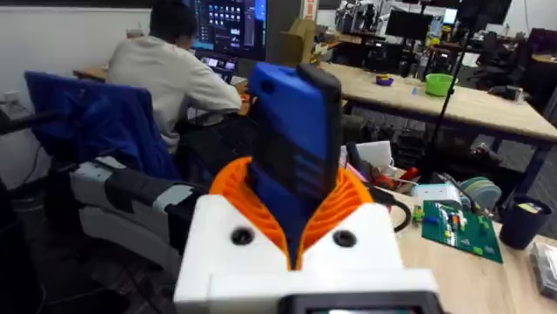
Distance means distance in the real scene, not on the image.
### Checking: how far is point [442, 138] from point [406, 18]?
~323 cm

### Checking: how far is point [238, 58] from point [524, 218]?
~164 cm

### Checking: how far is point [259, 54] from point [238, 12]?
~26 cm

